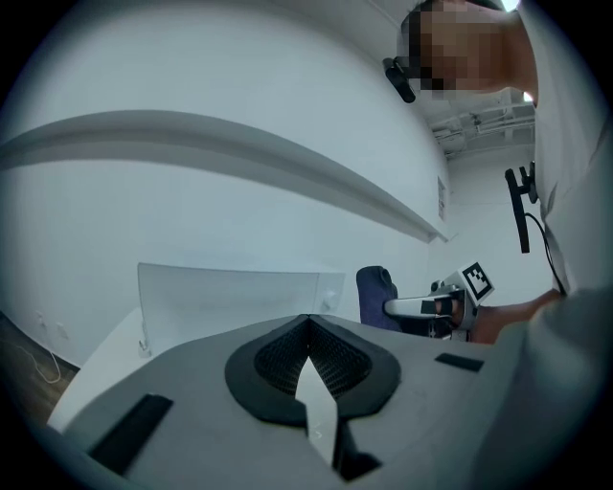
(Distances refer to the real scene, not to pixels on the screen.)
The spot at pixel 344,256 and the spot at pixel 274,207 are 53.1 cm apart.
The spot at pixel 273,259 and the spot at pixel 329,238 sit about 35.1 cm from each other.
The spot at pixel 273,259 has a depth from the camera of 69.6 cm.
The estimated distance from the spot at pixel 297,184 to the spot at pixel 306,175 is 8.3 cm.
